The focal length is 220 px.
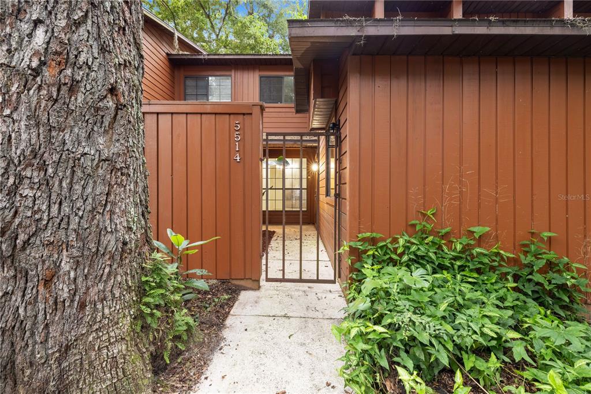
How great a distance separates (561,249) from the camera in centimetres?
223

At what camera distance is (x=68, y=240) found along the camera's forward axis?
1108 mm

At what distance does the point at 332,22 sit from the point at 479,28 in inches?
49.3

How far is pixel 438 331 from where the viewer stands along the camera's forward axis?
4.10 feet

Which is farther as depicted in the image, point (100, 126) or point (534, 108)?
point (534, 108)

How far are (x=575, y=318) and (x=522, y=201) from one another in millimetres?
1059

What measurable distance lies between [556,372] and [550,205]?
184cm

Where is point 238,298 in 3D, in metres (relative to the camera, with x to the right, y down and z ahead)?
(-0.61, 1.10, 2.41)

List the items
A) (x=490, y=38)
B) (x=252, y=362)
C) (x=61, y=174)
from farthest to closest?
(x=490, y=38), (x=252, y=362), (x=61, y=174)

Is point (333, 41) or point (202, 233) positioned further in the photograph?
point (202, 233)

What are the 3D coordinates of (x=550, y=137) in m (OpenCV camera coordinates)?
(2.53, -0.59, 2.22)

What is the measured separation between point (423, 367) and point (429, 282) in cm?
58

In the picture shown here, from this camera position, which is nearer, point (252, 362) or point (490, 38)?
point (252, 362)

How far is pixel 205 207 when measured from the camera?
260cm

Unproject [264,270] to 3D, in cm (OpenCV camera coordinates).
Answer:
(-46, 107, 326)

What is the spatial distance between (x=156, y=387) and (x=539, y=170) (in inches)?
144

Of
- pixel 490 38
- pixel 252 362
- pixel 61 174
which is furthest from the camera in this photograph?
pixel 490 38

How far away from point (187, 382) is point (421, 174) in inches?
99.3

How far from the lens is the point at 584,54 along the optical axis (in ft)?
7.15

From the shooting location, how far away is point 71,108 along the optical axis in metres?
1.11

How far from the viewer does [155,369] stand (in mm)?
1431

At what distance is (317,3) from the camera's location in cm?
258

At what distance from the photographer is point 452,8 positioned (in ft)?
6.83
